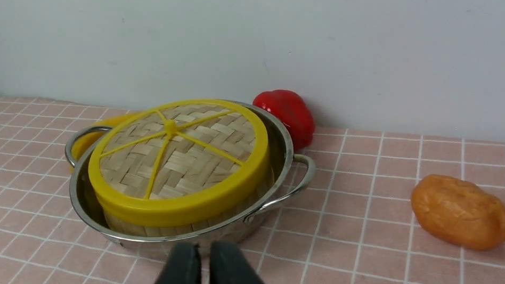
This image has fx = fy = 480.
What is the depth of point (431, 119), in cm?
62.7
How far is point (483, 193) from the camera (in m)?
0.46
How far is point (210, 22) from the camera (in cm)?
68.8
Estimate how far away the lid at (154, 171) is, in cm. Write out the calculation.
Actual span ~ 20.8 cm
Edges: (94, 189), (267, 138)
Apparent span = sqrt((267 - 94)**2 + (189 - 138)**2) = 180 px
Distance from the camera = focal length * actual span / apparent span = 480 * 20.8 / 180 = 55.5 cm
